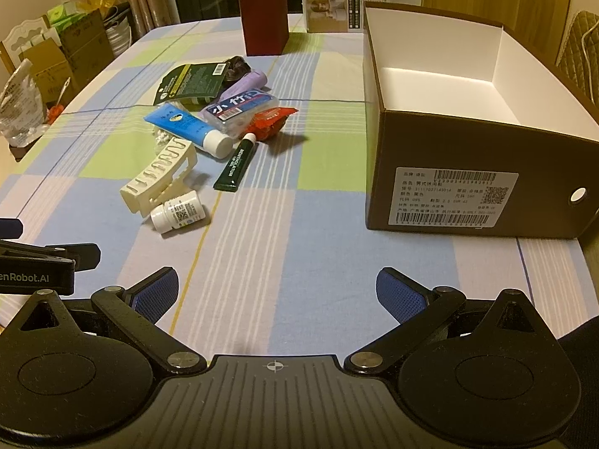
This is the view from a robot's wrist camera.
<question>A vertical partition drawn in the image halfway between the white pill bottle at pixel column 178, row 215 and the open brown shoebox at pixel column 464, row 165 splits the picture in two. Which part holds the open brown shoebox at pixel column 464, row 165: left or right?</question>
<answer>right</answer>
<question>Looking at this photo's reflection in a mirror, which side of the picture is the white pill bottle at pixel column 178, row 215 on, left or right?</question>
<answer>right</answer>
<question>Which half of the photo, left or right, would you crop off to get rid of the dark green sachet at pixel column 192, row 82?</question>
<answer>left</answer>
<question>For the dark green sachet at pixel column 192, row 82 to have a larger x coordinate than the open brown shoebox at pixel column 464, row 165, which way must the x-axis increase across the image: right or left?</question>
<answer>left</answer>
